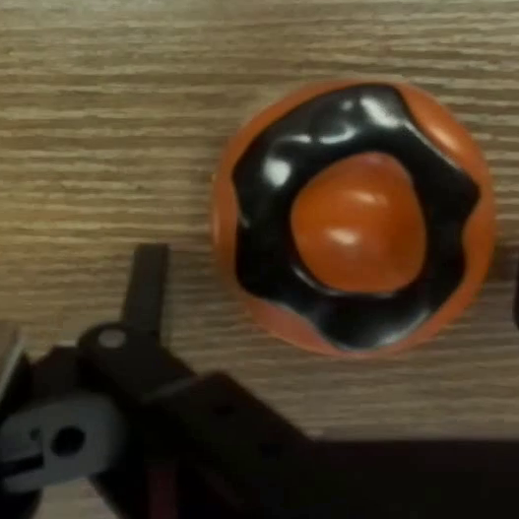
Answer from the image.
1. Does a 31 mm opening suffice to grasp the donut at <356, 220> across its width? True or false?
false
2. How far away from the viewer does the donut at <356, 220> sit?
About 0.148 m.
